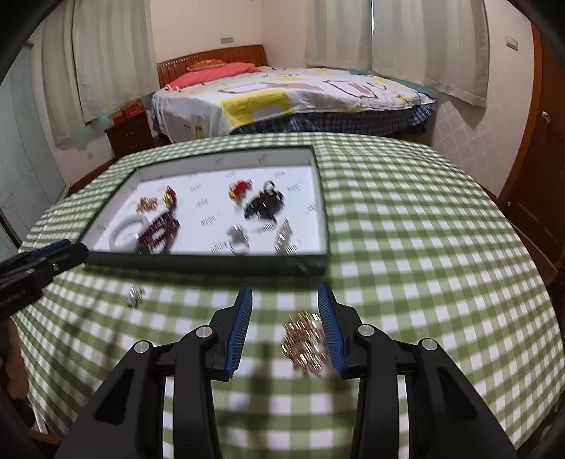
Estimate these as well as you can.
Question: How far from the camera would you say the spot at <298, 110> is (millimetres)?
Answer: 602 mm

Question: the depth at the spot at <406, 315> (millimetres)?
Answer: 155 mm

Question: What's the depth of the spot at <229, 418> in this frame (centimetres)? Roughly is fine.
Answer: 11 cm

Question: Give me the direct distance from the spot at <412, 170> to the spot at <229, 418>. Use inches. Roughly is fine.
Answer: 16 in

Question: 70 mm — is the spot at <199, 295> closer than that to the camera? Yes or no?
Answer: no

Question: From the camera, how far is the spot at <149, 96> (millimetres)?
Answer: 1591 mm

